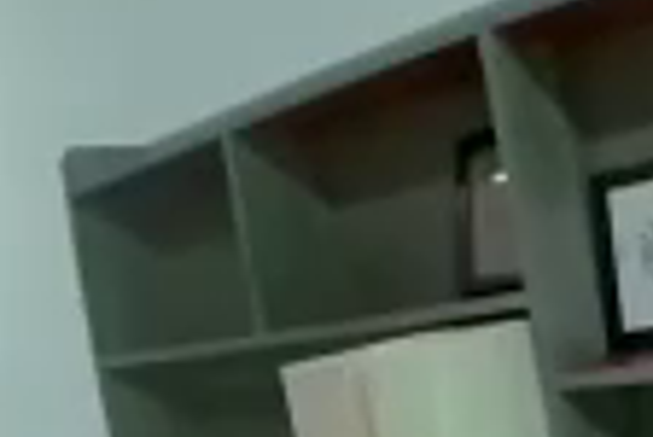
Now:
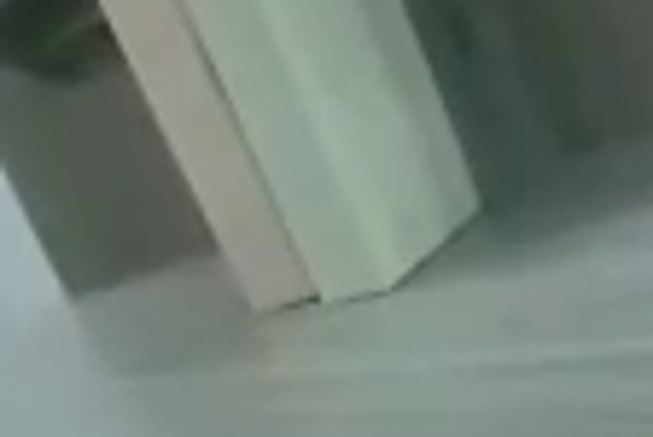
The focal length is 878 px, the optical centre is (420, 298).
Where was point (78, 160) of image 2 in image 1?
out of view
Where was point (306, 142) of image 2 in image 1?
out of view
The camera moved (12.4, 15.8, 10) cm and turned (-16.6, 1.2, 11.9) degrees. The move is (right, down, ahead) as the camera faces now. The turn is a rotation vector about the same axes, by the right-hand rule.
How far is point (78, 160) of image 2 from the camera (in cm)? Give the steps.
Match in image 1: out of view, so can't triangulate
Estimated depth ≈ 102.1 cm
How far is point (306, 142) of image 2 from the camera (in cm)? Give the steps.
Match in image 1: out of view, so can't triangulate
Estimated depth ≈ 52.4 cm
